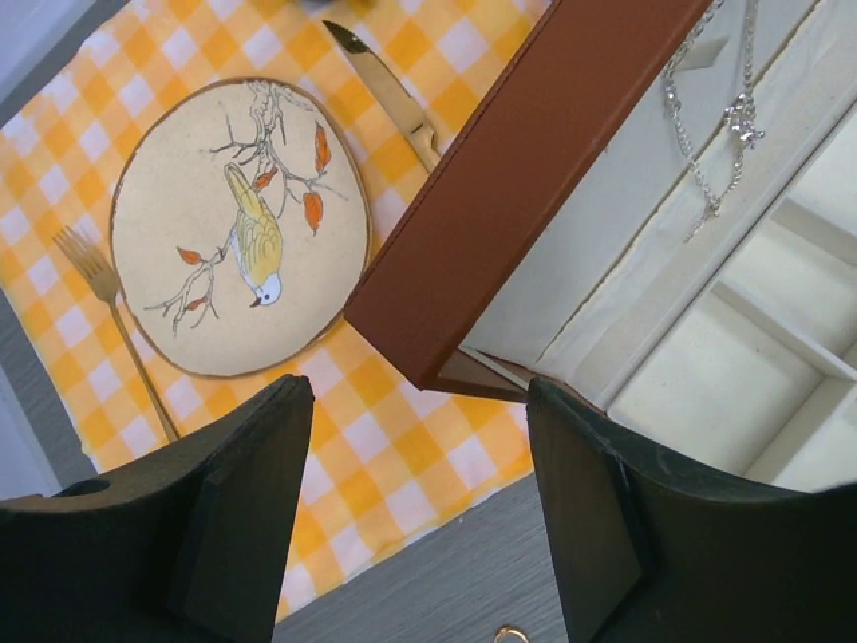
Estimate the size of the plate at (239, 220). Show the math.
Physical span ≈ 19.7 cm
Edges: (194, 93), (283, 360)
Span in the image = √((283 - 194)² + (360 - 93)²) = 281 px
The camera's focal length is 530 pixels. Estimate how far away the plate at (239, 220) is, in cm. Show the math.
Distance = focal length × physical span / span in the image = 530 × 19.7 / 281 = 37.2 cm
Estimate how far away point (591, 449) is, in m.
0.09
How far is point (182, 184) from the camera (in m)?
0.37
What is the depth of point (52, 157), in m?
0.42
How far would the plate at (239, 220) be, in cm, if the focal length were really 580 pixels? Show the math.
Distance = focal length × physical span / span in the image = 580 × 19.7 / 281 = 40.7 cm
